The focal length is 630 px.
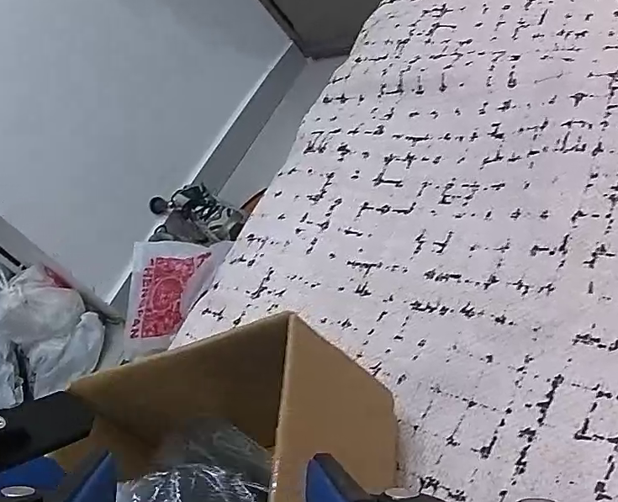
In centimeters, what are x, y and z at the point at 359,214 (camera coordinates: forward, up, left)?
(41.9, 2.5, -3.4)

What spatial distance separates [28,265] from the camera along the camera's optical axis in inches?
54.64

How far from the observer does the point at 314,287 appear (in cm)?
40.0

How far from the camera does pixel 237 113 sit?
1.613 m

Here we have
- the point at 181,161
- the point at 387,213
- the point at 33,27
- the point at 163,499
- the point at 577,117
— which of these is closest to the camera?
the point at 163,499

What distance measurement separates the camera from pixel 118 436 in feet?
1.079

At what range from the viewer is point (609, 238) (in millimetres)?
284

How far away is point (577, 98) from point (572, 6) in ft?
0.370

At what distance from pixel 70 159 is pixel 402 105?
1037mm

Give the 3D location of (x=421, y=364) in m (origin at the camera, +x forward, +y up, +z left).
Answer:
(0.314, -0.057, -0.058)

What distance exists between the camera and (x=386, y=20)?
21.61 inches

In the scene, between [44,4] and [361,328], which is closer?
[361,328]

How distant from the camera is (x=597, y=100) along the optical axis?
0.342 metres

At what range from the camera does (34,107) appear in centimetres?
124.3

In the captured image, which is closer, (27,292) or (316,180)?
(316,180)

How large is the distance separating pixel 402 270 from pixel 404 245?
18 mm

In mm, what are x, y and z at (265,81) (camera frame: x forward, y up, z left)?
(1666, 462, 109)

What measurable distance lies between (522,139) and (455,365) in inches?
5.94

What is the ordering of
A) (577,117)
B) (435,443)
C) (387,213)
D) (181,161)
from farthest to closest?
(181,161) > (387,213) > (577,117) > (435,443)

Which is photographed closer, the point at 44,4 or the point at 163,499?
the point at 163,499

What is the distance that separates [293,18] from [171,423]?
1.544 metres

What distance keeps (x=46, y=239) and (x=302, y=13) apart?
0.907m

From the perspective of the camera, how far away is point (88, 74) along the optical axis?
4.351 feet
